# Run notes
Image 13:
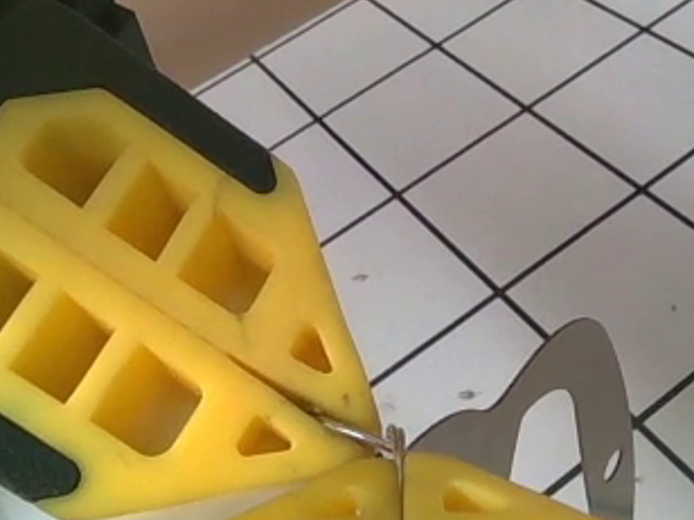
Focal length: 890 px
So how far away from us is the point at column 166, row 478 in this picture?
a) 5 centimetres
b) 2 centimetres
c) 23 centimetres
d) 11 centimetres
d
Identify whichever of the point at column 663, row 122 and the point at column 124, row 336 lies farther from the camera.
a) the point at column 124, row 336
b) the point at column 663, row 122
b
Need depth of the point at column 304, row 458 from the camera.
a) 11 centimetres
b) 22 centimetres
a
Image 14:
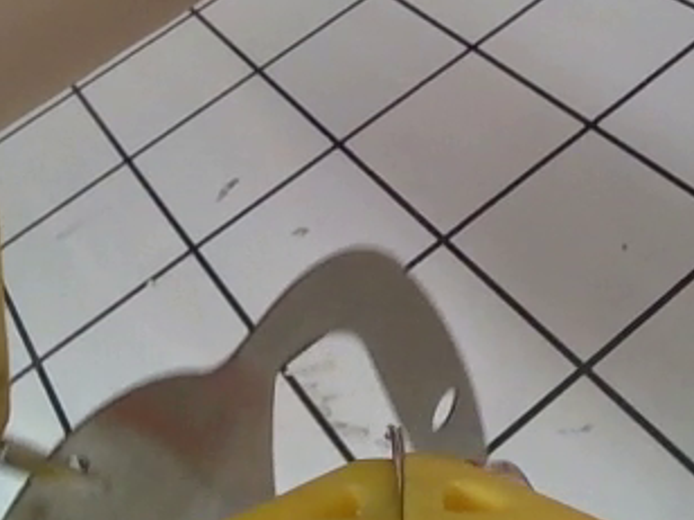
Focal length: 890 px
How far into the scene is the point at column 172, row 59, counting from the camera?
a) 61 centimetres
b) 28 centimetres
a
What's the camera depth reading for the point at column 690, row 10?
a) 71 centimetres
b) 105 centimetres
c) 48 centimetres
c
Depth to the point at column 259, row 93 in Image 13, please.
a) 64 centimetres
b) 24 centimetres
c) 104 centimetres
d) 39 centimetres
a
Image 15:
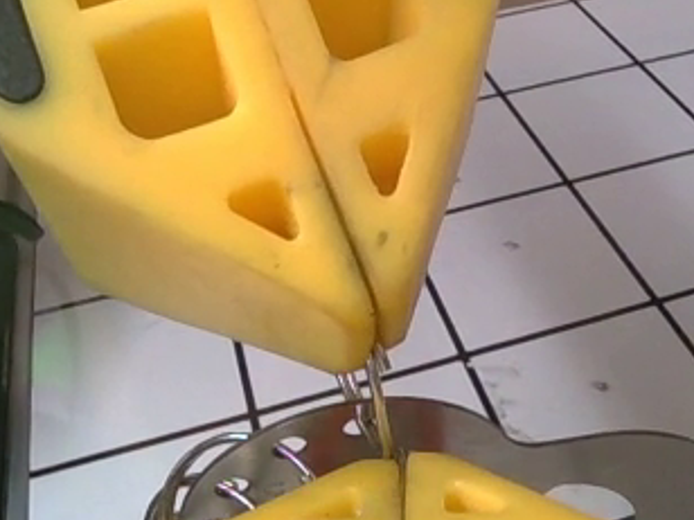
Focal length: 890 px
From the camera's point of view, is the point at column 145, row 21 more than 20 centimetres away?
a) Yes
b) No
b
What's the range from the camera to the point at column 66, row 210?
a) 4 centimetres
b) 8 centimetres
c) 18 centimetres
b
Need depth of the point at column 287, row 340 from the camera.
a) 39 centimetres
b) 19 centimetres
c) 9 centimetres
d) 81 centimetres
c
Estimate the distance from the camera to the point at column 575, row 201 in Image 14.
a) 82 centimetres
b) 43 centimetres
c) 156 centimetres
b
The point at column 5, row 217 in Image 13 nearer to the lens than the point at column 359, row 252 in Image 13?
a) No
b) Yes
b
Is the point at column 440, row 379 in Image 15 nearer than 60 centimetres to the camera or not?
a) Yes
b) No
a
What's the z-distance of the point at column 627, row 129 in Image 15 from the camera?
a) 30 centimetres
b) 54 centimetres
b
